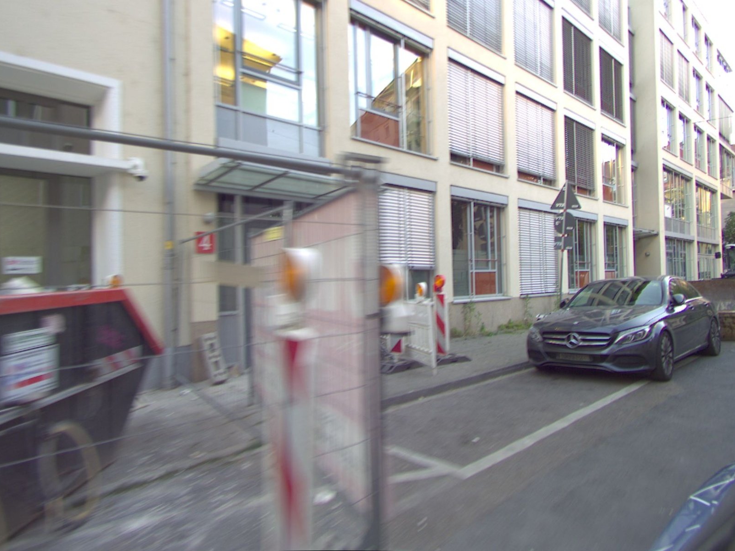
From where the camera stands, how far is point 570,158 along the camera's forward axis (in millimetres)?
16001

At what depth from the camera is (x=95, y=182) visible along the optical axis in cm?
593

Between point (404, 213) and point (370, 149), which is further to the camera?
point (404, 213)

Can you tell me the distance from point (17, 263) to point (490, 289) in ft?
33.6

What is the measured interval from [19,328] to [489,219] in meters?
11.0

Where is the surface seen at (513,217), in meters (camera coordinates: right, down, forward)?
(3.98, -1.52, 12.73)

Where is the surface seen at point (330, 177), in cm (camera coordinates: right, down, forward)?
(-57, -142, 683)

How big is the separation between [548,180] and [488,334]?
6.63 meters

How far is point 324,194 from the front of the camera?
26.2 feet

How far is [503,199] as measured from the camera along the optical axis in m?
12.4

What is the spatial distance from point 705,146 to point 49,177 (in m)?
33.9

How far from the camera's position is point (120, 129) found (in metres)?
1.53

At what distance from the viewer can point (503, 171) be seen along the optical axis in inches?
486

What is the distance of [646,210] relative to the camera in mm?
22942

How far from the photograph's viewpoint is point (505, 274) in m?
12.6

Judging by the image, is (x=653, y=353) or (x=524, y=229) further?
(x=524, y=229)

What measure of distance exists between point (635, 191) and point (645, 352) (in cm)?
2033

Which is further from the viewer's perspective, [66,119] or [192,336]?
[192,336]

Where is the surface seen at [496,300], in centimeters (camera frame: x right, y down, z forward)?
(333, 60, 1206)

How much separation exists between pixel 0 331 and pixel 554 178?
49.5 ft

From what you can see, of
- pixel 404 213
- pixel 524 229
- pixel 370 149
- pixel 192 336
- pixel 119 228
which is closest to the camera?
pixel 370 149

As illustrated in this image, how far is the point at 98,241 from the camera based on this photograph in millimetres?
5969

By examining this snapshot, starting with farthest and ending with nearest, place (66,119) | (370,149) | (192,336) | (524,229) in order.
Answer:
(524,229) → (192,336) → (370,149) → (66,119)
